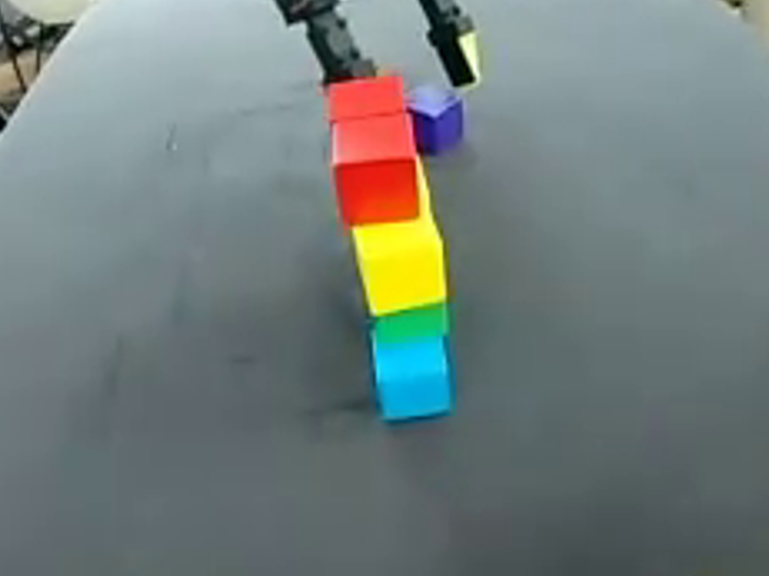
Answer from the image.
<question>Measure the width of the red cube at (371, 151) from the image. Tell me briefly.</question>
<answer>Looks like 0.030 m.</answer>
<question>Measure the straight-line distance from the yellow cube at (401, 254) to the green cube at (424, 321). Tell me briefly.</question>
<answer>0.040 m or so.</answer>
<question>How much distance separates the camera from the green cube at (424, 321)? Tell me briefly.</question>
<answer>Around 0.285 m.</answer>
<question>Find the depth of the purple cube at (437, 111). Tell me briefly.</question>
<answer>0.420 m, roughly.</answer>
